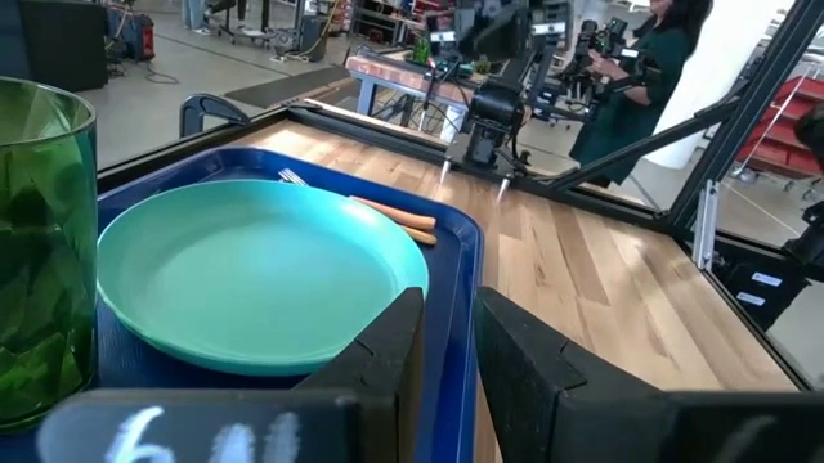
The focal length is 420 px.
Would the gripper have to move left or right to meet the green cup?
Answer: left
Would the gripper have to move left or right to meet the plate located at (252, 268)?
Answer: left
image from the wrist: is it up or down to get on the green cup
Answer: up
In the approach direction, what's the distance between the fingertips and the plate? A rough figure will do.
Answer: 23 cm
